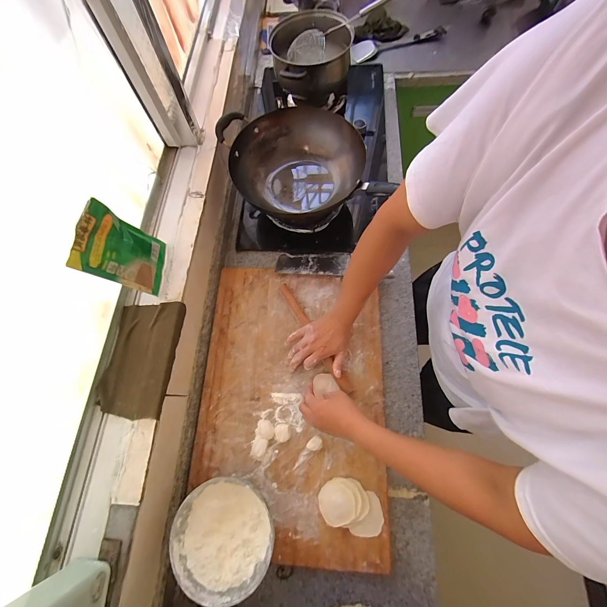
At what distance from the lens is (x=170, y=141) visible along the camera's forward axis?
646mm

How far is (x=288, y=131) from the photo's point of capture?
706 mm

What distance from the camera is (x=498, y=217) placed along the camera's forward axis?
268 millimetres

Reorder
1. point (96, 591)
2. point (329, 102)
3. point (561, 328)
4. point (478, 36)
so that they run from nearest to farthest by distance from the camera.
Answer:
point (561, 328) < point (96, 591) < point (329, 102) < point (478, 36)

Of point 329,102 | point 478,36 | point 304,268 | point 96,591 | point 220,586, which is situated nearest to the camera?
point 96,591

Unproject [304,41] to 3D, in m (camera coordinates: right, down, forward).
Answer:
(0.003, -0.730, 0.752)

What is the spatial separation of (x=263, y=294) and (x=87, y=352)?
359 millimetres

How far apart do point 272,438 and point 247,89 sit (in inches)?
41.90

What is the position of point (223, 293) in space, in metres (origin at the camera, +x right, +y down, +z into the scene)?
(-0.195, -0.025, 0.659)

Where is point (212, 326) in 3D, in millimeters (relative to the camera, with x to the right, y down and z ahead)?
(-214, 54, 634)

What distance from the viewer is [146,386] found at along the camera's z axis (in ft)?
1.556

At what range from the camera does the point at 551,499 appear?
25.0 centimetres

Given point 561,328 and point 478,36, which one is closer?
point 561,328

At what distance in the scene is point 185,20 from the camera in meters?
0.727

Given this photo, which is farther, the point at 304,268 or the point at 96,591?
the point at 304,268

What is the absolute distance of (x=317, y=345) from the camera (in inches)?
22.03

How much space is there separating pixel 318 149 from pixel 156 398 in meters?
0.678

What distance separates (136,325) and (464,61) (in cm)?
138.1

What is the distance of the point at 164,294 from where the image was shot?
53.2cm

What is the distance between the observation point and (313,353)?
0.555 meters

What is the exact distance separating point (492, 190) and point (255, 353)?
50.8cm

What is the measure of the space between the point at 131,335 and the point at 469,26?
4.676ft
